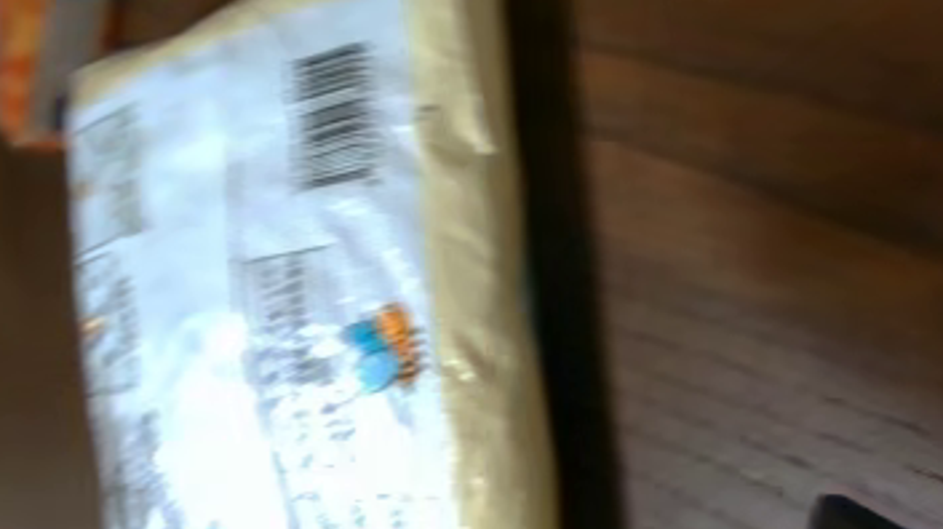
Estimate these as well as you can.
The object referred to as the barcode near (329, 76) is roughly 2.5 cm long.
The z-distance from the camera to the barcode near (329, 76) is 15.7 cm.
